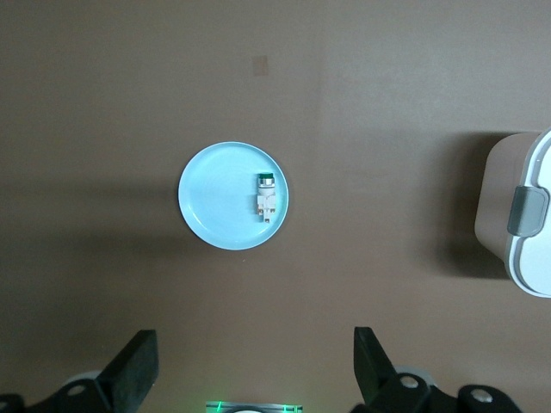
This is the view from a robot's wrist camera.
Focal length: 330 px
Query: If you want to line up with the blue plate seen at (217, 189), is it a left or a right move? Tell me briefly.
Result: Horizontally, the blue plate seen at (217, 189) is offset from the gripper to the left.
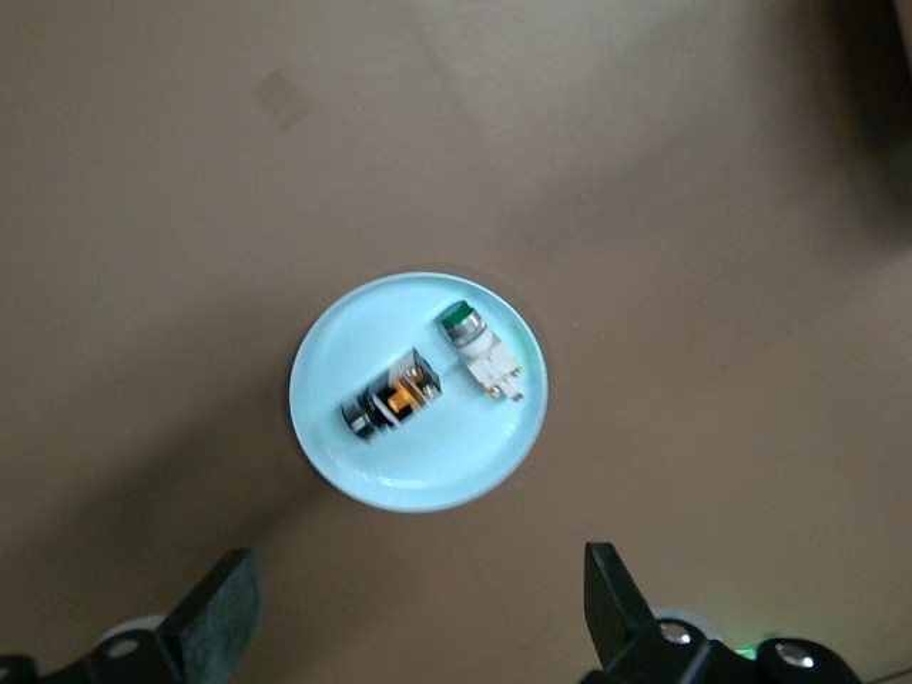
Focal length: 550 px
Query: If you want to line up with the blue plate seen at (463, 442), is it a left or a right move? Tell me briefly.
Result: Horizontally, the blue plate seen at (463, 442) is offset from the gripper to the right.
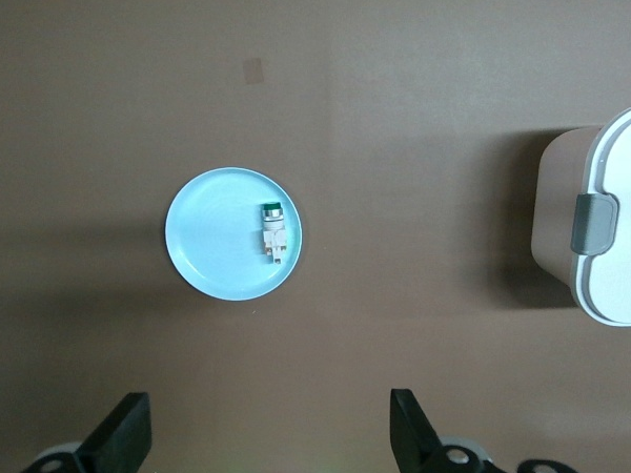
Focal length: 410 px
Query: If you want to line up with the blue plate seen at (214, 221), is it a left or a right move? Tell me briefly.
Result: Horizontally, the blue plate seen at (214, 221) is offset from the gripper to the left.
